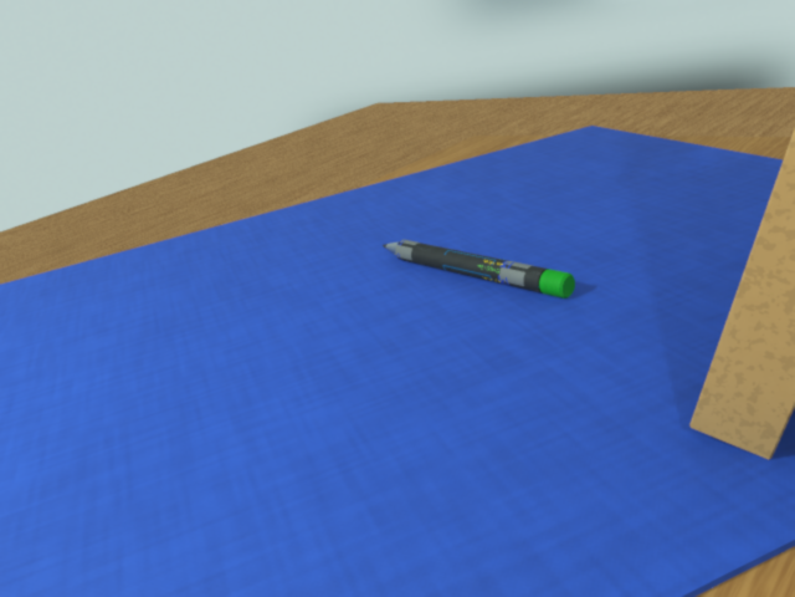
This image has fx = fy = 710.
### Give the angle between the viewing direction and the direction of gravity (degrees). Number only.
66

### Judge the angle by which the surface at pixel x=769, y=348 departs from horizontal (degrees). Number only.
90

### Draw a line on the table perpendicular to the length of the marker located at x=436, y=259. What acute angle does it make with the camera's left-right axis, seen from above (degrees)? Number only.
38

